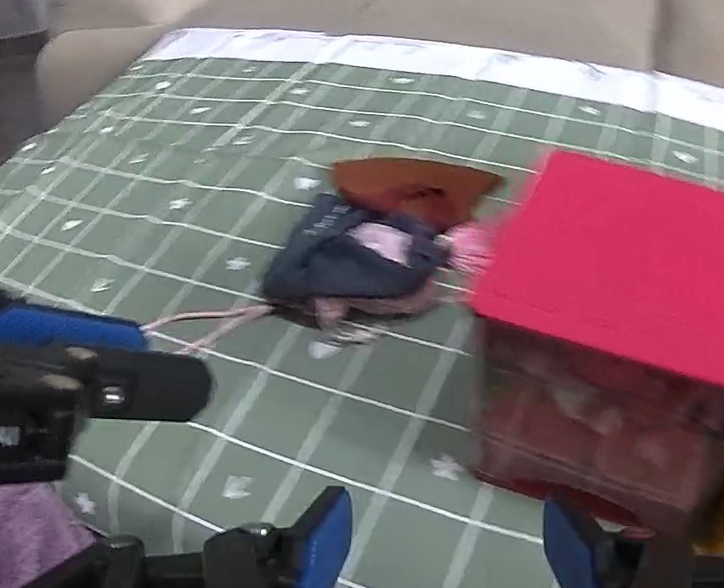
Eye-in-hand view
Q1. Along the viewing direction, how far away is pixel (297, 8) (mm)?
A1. About 819mm.

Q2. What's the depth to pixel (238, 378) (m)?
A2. About 0.355m.

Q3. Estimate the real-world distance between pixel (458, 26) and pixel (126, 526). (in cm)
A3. About 64.2cm.

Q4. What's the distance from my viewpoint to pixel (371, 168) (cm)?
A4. About 48.2cm.

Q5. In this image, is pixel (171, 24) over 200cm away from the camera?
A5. No.

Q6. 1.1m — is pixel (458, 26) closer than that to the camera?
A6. Yes.

